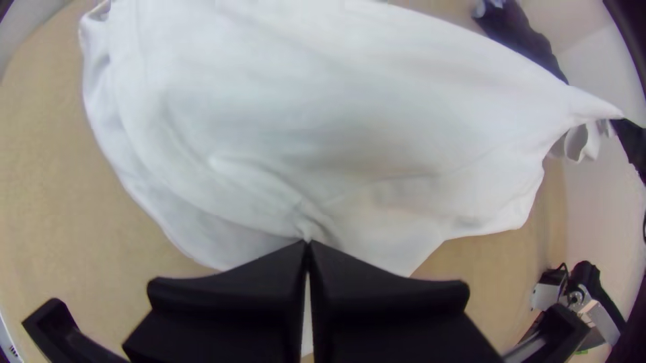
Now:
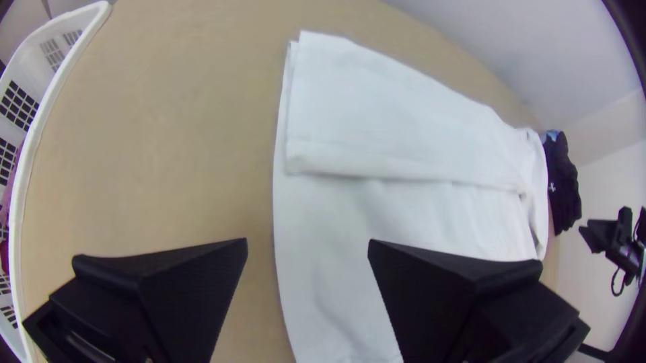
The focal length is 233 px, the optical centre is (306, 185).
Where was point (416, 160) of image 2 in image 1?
[140, 113]
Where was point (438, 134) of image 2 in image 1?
[184, 55]
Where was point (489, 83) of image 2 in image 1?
out of view
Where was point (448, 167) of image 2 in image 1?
[201, 90]
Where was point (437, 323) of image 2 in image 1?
on the gripper
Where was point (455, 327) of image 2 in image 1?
on the gripper
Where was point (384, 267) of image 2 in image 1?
on the gripper
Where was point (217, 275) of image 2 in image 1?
on the gripper
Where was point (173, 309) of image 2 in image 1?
on the gripper
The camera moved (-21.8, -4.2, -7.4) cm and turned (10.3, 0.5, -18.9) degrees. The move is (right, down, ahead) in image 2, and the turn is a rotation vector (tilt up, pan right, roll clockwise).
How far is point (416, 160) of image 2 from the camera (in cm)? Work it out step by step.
In image 1: (140, 113)
Lens distortion: too large to triangulate
Estimated depth ≈ 21.9 cm
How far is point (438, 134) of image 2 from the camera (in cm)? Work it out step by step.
In image 1: (184, 55)
Lens distortion: too large to triangulate
Estimated depth ≈ 23.6 cm
